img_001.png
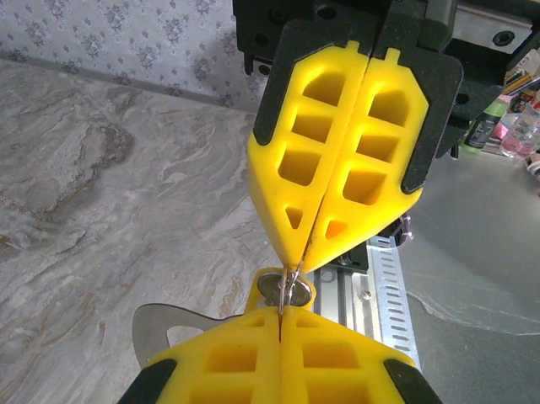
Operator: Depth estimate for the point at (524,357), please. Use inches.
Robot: About 14.8 in.
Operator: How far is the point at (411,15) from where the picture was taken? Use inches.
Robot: About 3.6 in.
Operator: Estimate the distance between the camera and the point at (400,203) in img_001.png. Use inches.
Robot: About 3.6 in.
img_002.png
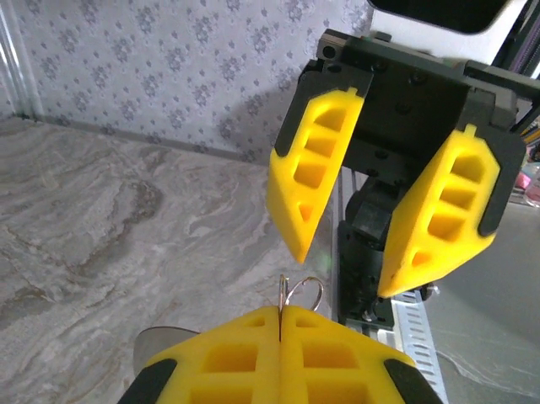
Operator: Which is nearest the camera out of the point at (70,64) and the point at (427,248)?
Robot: The point at (427,248).
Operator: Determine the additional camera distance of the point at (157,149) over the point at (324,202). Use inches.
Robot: About 22.6 in.
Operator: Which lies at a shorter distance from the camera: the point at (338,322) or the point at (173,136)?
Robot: The point at (338,322).
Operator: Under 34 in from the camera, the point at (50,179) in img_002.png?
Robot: Yes.
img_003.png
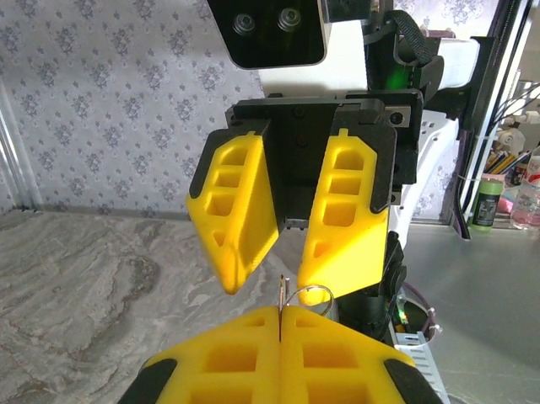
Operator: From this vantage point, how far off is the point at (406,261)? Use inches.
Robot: About 24.2 in.
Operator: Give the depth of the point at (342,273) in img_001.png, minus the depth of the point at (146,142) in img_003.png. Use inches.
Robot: -12.8 in.
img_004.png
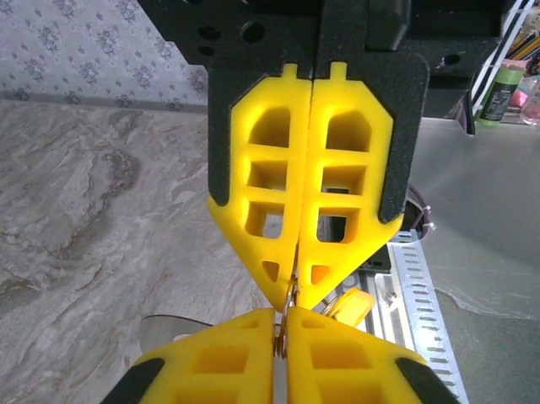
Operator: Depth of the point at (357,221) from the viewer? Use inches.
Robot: About 3.3 in.
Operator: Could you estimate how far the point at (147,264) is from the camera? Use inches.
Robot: About 15.7 in.
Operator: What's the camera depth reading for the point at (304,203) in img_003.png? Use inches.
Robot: About 7.0 in.
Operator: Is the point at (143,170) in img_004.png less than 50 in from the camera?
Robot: Yes.
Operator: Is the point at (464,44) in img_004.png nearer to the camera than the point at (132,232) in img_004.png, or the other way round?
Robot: The point at (464,44) in img_004.png.
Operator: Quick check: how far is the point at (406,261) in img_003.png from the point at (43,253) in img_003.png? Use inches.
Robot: About 26.6 in.
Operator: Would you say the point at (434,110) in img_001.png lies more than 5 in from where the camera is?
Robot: No.
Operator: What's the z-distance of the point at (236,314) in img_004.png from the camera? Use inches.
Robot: About 14.2 in.
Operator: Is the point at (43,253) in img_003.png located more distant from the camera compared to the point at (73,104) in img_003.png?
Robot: No.
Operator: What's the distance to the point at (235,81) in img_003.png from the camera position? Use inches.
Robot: About 26.3 in.
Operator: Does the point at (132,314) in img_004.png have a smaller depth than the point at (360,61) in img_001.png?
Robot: No.
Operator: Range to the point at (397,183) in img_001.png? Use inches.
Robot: About 3.6 in.
